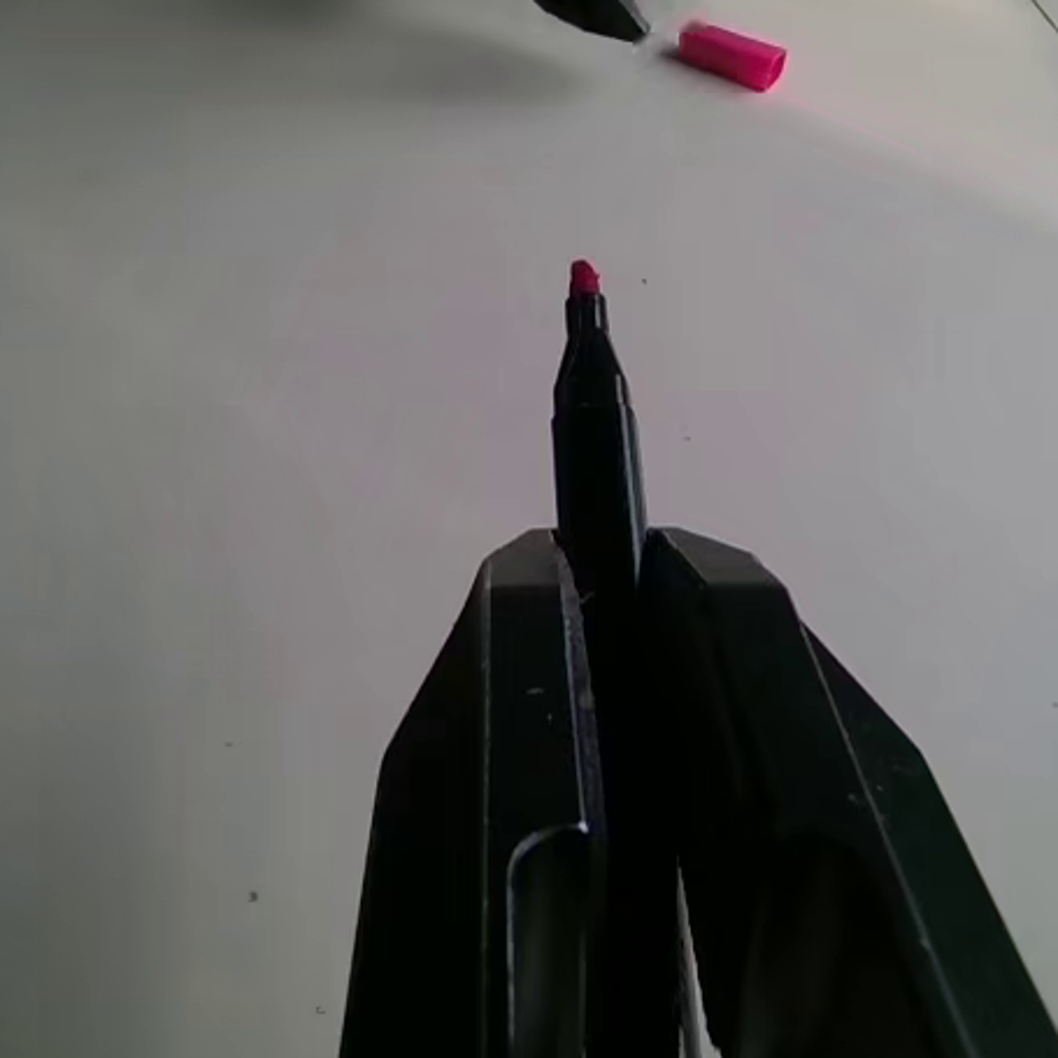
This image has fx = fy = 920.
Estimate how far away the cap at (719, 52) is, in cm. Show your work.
Actual span ≈ 3.4 cm
Opposite edges: (680, 40), (780, 71)
Span in the image = sqrt((780 - 680)^2 + (71 - 40)^2) = 105 px
Depth = focal length * actual span / span in the image = 920 * 3.4 / 105 = 29.8 cm
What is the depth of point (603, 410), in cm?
9.5
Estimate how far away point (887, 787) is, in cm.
6.0
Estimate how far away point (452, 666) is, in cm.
7.0
